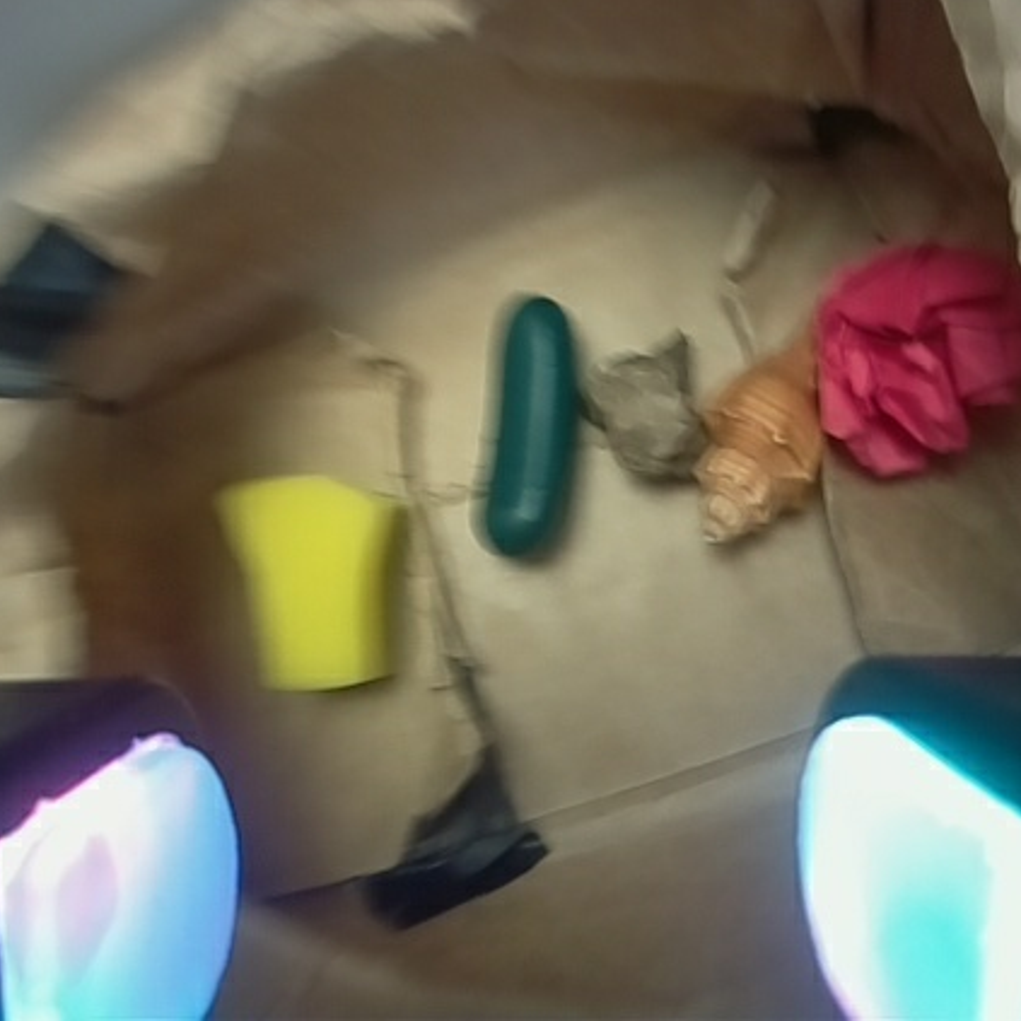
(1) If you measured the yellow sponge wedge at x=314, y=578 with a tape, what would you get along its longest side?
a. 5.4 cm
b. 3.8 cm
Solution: a
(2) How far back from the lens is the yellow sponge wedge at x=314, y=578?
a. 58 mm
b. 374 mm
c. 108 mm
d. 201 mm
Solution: d
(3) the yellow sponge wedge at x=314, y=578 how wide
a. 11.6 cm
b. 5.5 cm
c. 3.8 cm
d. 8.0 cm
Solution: c
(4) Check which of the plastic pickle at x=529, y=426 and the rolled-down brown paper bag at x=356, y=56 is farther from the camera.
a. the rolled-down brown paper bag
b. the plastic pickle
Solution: b
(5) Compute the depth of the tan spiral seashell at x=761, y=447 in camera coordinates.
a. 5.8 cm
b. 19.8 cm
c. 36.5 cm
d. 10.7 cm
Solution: b
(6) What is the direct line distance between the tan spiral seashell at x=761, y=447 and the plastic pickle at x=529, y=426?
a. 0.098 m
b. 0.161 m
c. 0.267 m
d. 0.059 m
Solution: d
